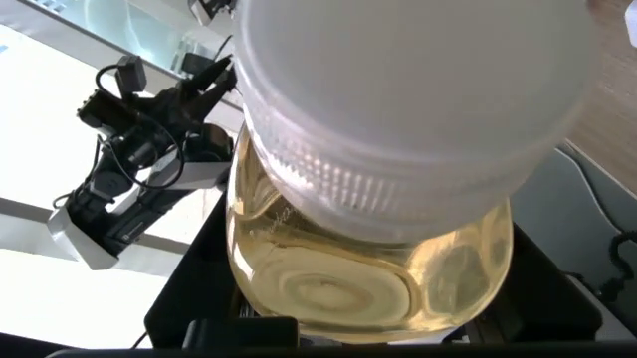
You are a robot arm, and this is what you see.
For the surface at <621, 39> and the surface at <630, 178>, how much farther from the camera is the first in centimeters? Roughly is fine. 5 cm
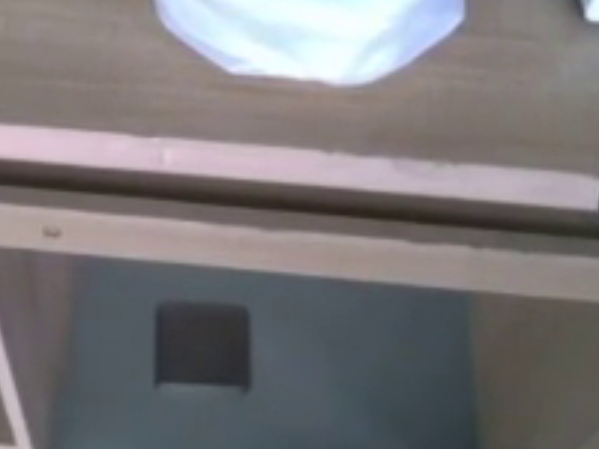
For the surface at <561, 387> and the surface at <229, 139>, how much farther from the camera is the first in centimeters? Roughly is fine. 46 cm
